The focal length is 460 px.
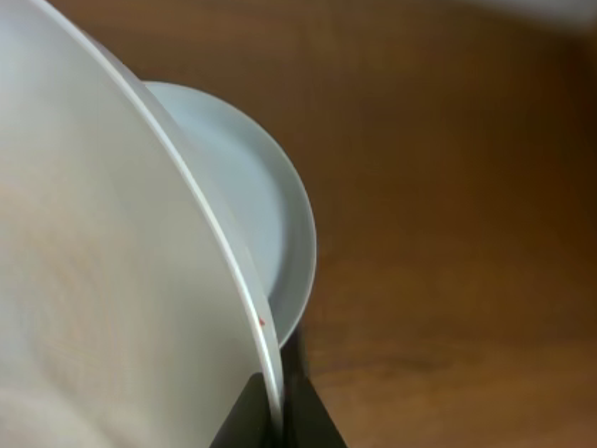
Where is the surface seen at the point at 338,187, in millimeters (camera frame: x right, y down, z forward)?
(32, -30, 381)

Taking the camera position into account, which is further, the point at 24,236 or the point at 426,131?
the point at 426,131

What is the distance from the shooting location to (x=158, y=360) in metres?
0.111

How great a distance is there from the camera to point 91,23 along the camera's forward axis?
13.08 inches

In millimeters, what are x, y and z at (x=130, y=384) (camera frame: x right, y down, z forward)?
(-43, 41, 116)

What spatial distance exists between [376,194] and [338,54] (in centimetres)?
14.6

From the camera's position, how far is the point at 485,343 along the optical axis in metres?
0.392

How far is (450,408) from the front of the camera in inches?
13.88

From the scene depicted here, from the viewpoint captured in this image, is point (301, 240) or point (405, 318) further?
point (405, 318)

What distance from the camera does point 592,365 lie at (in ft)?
1.457

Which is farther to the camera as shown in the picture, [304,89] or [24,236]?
[304,89]

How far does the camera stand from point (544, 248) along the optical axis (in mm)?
476

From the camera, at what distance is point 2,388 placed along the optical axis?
129 millimetres

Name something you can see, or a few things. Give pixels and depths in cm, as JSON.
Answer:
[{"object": "plate", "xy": [260, 207], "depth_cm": 31.5}]

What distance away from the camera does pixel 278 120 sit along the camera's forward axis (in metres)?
0.378

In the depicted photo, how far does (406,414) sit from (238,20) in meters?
0.345

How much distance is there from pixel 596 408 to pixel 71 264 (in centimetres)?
48.0

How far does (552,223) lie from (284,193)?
330mm
